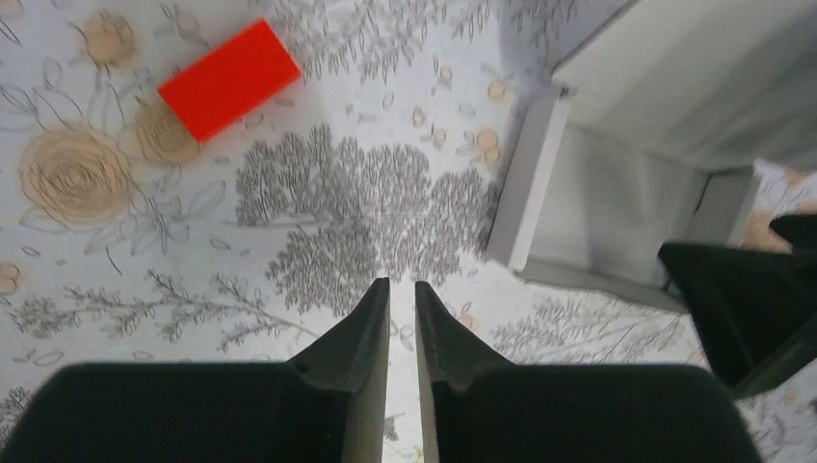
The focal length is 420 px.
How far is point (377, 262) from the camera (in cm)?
20.5
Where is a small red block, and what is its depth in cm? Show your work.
Pixel: (245, 71)
Opposite edges: (178, 116), (281, 46)
Apparent size = sqrt((281 - 178)^2 + (116 - 46)^2) = 125 px
True size ≈ 4.9 cm
Depth = focal length * true size / apparent size = 420 * 4.9 / 125 = 16.5 cm
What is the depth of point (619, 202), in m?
0.230
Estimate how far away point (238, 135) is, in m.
0.178
